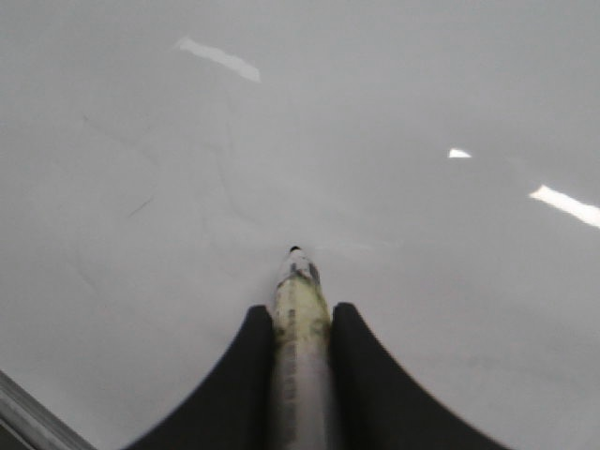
Prompt: whats closer to the camera the surface at (178, 414) or the surface at (516, 91)
Tell me briefly.
Response: The surface at (178, 414) is nearer.

Prompt: whether the surface at (350, 295) is farther from the viewer than the surface at (37, 73)
Response: No.

Prompt: Along the viewing direction, how far away is the surface at (312, 262)? Tell me briefly.
Response: The surface at (312, 262) sits about 188 millimetres away.

Prompt: Guess how far the surface at (193, 169) is from the lens. Tell me briefly.
Response: Estimated at 205 millimetres.

Prompt: Say the depth of the surface at (239, 49). Tell me briefly.
Response: The surface at (239, 49) sits about 192 millimetres away.

